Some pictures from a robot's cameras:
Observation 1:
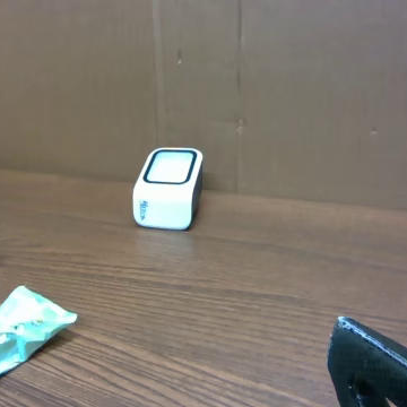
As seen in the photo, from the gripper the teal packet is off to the left.
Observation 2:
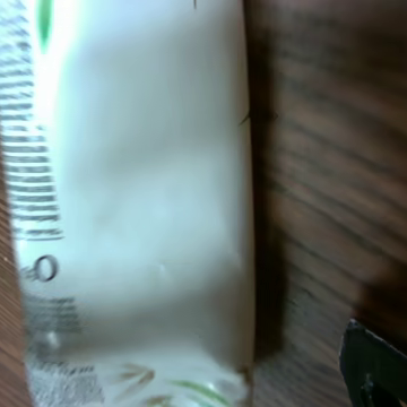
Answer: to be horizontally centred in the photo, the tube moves right.
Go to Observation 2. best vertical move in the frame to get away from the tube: down
